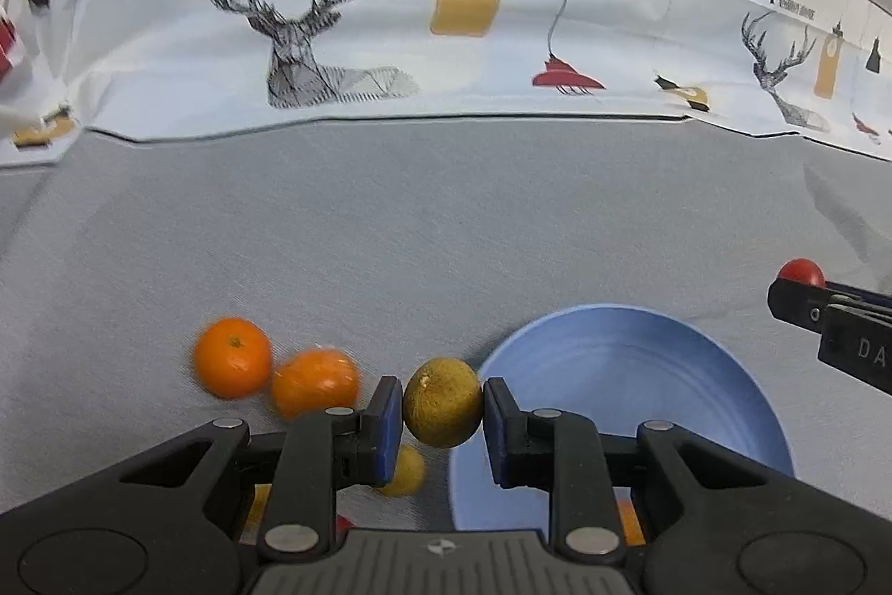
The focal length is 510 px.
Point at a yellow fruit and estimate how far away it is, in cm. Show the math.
Pixel: (442, 406)
Edge pixels: (443, 357), (443, 448)
Apparent span = 448 - 357 = 91 px
Real span: about 2.7 cm
Depth = focal length * real span / apparent span = 510 * 2.7 / 91 = 15.1 cm
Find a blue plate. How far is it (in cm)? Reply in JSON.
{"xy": [621, 366], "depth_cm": 27.8}
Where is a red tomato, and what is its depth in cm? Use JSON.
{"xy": [801, 269], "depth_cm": 19.9}
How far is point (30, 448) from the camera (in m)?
0.183
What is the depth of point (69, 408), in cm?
20.3
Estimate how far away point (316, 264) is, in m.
0.293
